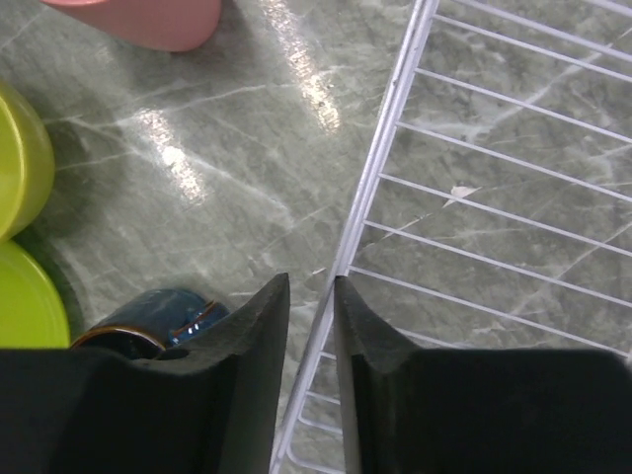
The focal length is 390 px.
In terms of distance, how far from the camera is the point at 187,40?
212mm

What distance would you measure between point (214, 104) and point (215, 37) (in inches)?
1.57

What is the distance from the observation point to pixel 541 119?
0.244 metres

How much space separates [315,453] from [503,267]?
7.56 inches

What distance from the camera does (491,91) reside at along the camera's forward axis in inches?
9.48

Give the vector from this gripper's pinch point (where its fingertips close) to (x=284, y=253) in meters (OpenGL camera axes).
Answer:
(-0.020, 0.006, -0.111)

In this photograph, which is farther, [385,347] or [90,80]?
[90,80]

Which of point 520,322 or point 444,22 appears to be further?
point 520,322

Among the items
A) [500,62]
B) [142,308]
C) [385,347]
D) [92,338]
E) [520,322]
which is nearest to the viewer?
[385,347]

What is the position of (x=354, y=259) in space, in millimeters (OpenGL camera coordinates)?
(21, -16, -260)

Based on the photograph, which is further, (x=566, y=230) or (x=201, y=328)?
(x=566, y=230)

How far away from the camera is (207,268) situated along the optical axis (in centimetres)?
26.3

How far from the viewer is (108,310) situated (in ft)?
0.881

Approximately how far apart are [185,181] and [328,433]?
0.206 metres

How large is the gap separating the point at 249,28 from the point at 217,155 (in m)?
0.080

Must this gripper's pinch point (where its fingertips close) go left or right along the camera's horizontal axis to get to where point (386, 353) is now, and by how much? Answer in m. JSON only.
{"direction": "right", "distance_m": 0.017}

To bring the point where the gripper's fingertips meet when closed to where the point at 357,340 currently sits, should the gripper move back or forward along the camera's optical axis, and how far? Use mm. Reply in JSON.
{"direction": "back", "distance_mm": 66}

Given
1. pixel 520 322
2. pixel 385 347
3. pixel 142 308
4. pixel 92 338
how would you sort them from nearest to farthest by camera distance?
pixel 385 347
pixel 92 338
pixel 142 308
pixel 520 322

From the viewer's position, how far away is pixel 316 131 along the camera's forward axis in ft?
0.808

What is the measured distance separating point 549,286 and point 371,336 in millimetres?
229

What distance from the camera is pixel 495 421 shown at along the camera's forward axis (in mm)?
30

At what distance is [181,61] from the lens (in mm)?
239

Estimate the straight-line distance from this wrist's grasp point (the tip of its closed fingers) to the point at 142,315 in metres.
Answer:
0.110

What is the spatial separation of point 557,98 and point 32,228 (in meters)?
0.353

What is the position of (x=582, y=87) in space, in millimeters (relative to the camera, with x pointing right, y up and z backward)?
(162, 92, -240)

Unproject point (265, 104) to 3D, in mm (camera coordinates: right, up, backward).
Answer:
(-37, 82, -243)

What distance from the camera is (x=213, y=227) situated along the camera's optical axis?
0.845 ft
